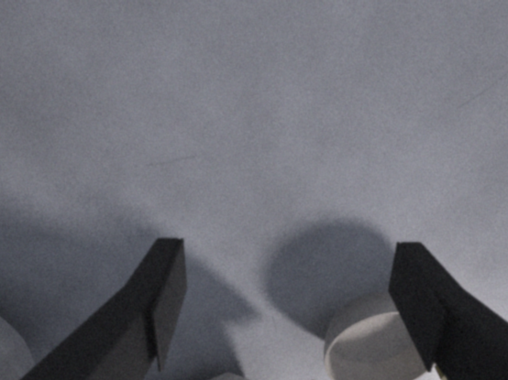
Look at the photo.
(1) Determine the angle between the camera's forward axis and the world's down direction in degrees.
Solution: 29
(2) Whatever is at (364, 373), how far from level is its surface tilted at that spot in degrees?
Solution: 72
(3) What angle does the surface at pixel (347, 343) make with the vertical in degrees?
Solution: 90
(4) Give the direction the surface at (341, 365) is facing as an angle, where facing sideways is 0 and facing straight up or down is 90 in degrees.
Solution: 19
